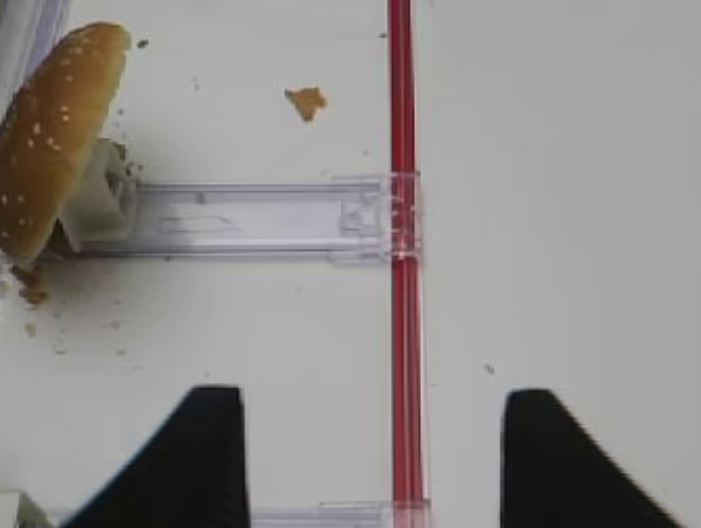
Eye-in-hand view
what depth is the crumb at (x=304, y=99) at
(A) 444 mm
(B) 248 mm
A
what depth is point (x=563, y=145) at
(A) 425 mm
(B) 765 mm
A
what depth is point (x=172, y=110) at
(A) 444 mm
(B) 2035 mm
(C) 207 mm
(D) 951 mm
A
what depth is point (x=91, y=55) at
(A) 608 mm
(B) 347 mm
B
